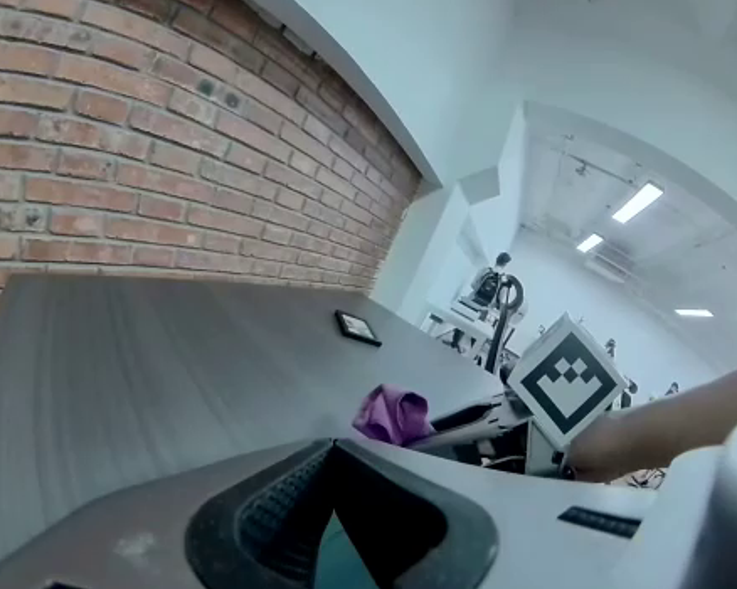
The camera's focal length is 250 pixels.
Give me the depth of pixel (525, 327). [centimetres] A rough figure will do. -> Somewhere near 525 cm.
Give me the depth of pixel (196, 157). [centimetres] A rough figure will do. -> Somewhere near 46 cm.
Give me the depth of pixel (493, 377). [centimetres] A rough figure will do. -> Somewhere near 90 cm.
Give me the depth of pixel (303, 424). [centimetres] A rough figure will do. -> Somewhere near 30 cm.
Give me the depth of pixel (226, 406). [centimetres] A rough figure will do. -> Somewhere near 26 cm.
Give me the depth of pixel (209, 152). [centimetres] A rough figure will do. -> Somewhere near 48 cm.
